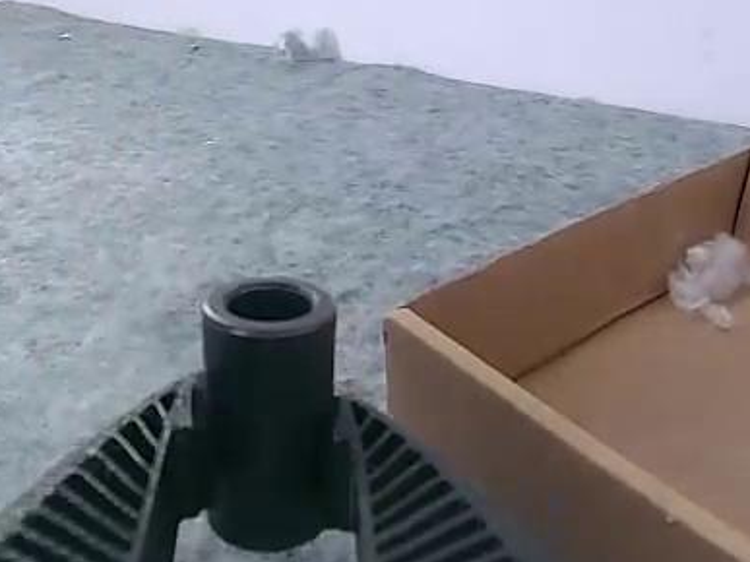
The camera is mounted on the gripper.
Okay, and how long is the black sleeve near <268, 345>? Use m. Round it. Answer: ~0.04 metres.
